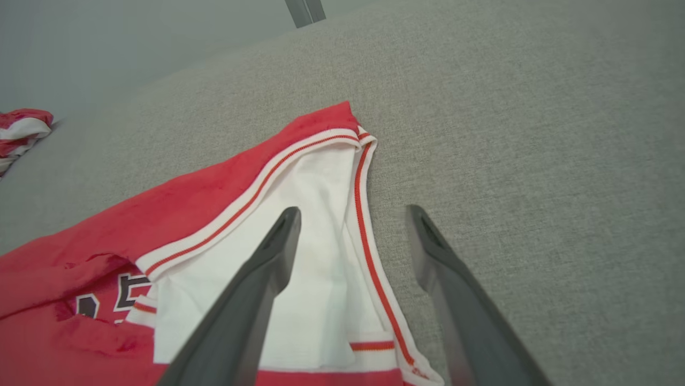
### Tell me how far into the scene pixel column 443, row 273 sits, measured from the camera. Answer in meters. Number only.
0.076

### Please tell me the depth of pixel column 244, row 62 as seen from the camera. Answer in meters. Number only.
0.325

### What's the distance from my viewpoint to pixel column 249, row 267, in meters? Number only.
0.075

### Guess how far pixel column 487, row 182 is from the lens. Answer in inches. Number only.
6.2

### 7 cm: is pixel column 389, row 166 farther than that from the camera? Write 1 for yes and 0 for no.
1

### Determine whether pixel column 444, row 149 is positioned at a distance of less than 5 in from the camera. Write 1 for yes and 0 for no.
0

